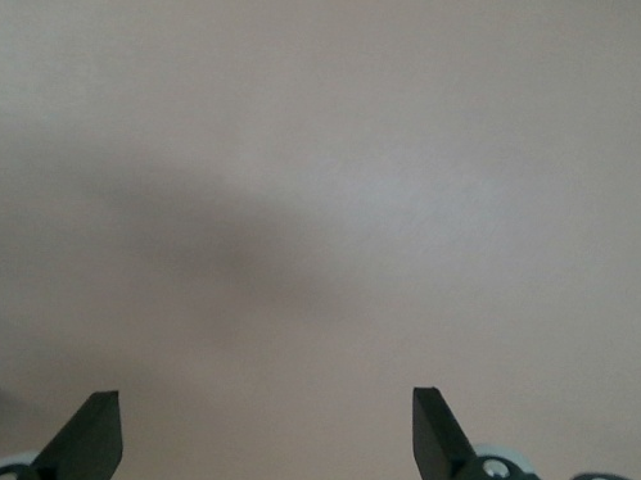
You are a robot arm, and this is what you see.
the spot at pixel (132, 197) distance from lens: 480 mm
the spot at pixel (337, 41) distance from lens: 463 mm
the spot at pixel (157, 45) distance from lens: 466 mm
